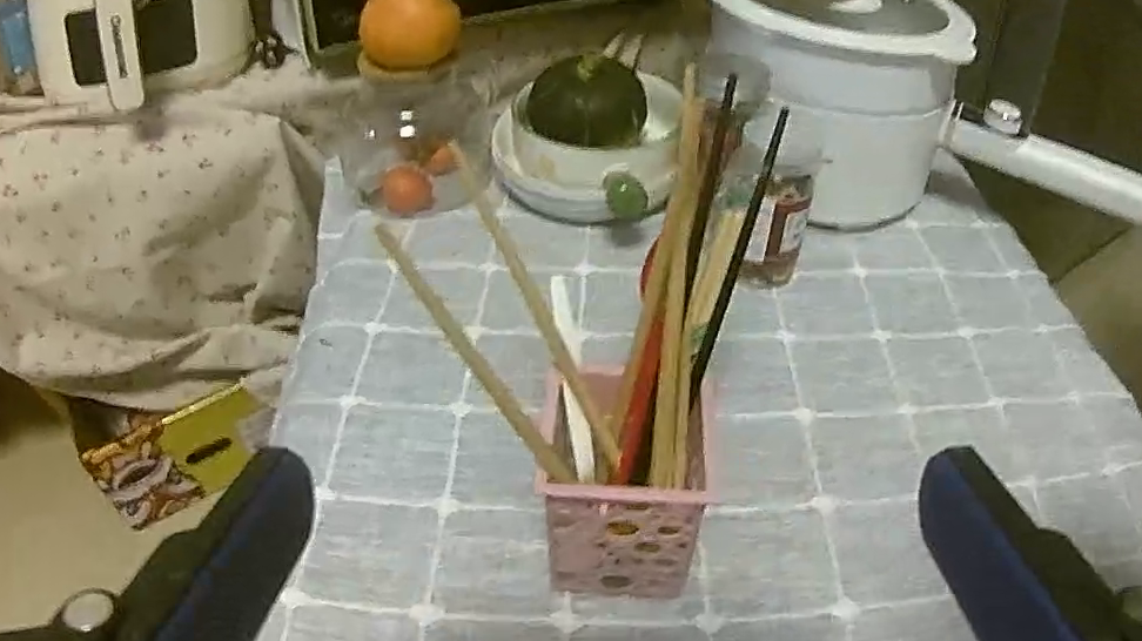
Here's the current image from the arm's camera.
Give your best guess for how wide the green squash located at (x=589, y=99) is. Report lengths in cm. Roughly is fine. 10 cm
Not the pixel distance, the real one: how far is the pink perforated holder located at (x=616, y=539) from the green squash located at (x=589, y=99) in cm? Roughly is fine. 37 cm
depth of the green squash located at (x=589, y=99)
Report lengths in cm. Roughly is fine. 57 cm
